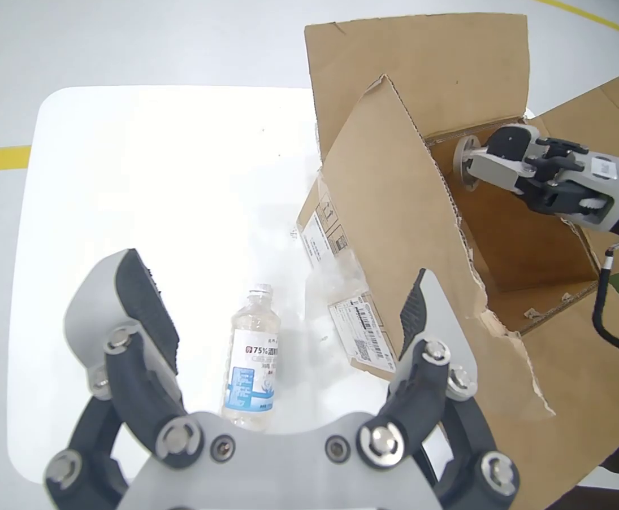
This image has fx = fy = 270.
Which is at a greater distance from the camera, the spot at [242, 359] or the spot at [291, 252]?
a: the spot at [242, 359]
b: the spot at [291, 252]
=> b: the spot at [291, 252]
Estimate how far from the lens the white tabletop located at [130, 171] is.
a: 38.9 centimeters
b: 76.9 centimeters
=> a: 38.9 centimeters
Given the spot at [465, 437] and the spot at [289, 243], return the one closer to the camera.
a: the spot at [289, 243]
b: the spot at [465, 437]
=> b: the spot at [465, 437]
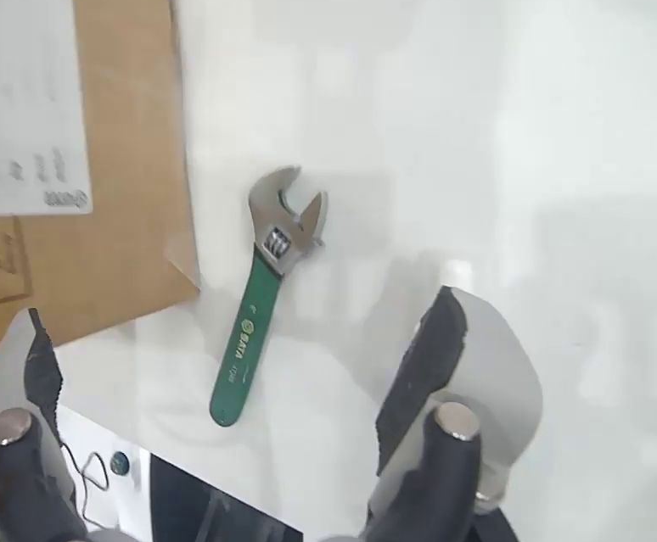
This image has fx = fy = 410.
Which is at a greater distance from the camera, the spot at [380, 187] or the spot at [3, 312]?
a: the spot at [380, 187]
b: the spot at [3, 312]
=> a: the spot at [380, 187]
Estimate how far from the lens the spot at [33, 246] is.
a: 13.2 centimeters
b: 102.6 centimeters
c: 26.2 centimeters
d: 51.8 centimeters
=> a: 13.2 centimeters
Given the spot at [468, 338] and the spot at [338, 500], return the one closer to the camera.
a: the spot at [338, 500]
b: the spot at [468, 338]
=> b: the spot at [468, 338]
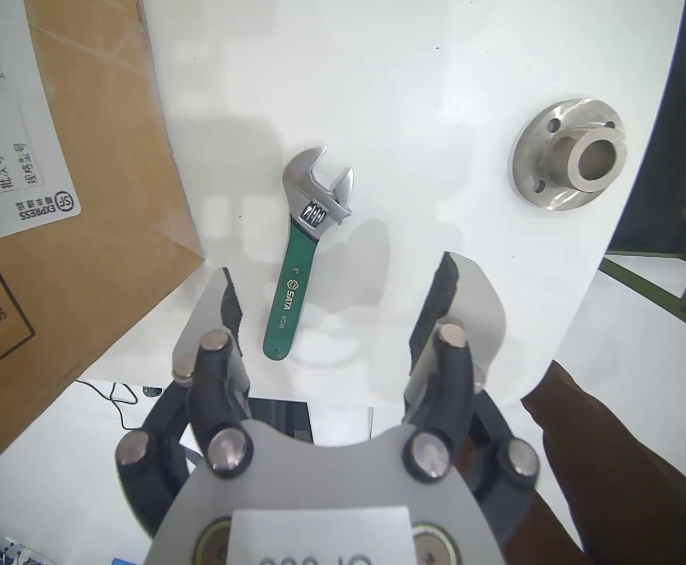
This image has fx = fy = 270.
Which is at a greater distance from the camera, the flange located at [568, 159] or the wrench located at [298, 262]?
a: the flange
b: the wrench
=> b: the wrench
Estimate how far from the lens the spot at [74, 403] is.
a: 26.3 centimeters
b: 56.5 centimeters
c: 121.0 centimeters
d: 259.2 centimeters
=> c: 121.0 centimeters
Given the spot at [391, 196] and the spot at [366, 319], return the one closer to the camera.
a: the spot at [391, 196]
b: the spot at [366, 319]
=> a: the spot at [391, 196]
